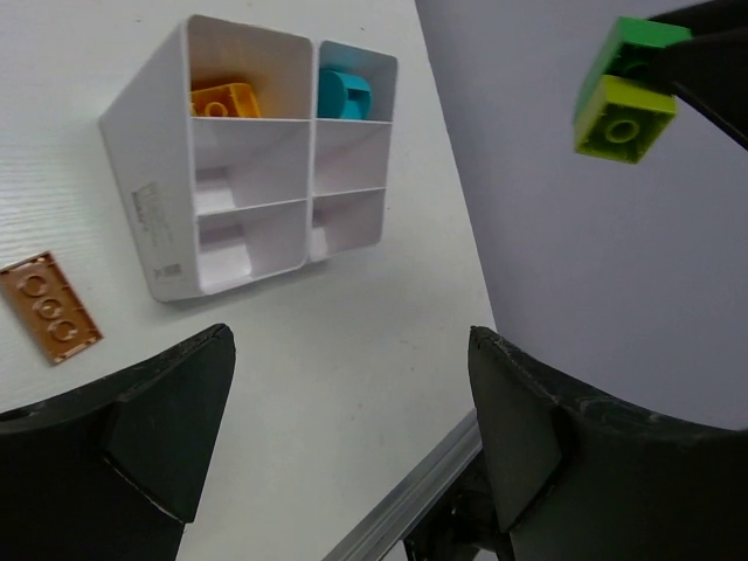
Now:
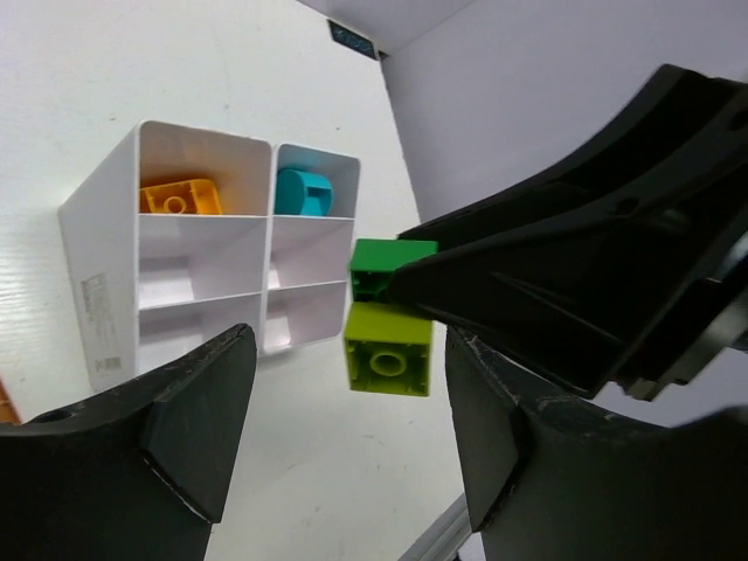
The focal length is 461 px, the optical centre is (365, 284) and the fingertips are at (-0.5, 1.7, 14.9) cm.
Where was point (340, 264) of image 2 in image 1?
[379, 171]
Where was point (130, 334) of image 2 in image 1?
[189, 241]
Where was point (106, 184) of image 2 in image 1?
[151, 88]
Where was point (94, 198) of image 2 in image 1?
[139, 104]
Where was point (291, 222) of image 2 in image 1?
[332, 126]
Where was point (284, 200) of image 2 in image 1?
[324, 103]
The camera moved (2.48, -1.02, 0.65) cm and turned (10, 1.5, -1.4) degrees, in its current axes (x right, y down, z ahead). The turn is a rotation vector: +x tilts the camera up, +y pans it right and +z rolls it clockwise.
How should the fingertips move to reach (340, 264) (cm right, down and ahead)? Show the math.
Match in image 1: (379, 171)
Lens distortion: small
Corrected for the turn = (379, 171) rotated by (-10, -1.5, 1.4) degrees = (368, 254)
Disparity in x = 368 - 340 = 28 px
Pixels from centre = 368 - 365 = 3 px
Depth = (focal length · move right - pixels from centre · move ahead) / disparity = (461 · 2.48 - 3 · 0.65) / 28 = (1143.28 - 1.95) / 28 = 1141.33 / 28 = 40.8 cm
Right of the camera = (x - centre x) · depth / focal length = (340 - 365) · 40.8 / 461 = -2.2 cm
Down from the camera = (y - centre y) · depth / focal length = (264 - 284) · 40.8 / 461 = -1.8 cm
From the fingertips = (right, down, depth) - fingertips = (-2.2, -1.8, 40.8) - (-0.5, 1.7, 14.9) = (-1.7, -3.5, 25.9) cm
If I closed now, would that point be between the fingertips? no
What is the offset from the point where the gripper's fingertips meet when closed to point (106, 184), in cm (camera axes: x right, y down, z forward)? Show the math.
Match in image 1: (151, 88)
Lens distortion: small
Corrected for the turn = (151, 88) rotated by (-10, -1.5, 1.4) degrees = (153, 171)
Disparity in x = 153 - 106 = 47 px
Pixels from centre = 153 - 365 = -212 px
Depth = (focal length · move right - pixels from centre · move ahead) / disparity = (461 · 2.48 - (-212) · 0.65) / 47 = (1143.28 - (-137.8)) / 47 = 1281.08 / 47 = 27.3 cm
Right of the camera ≈ -15.5 cm
Down from the camera ≈ -6.0 cm
From the fingertips = (right, down, depth) - fingertips = (-15.5, -6.0, 27.3) - (-0.5, 1.7, 14.9) = (-15.0, -7.7, 12.4) cm
If I closed now, would that point be between the fingertips? no
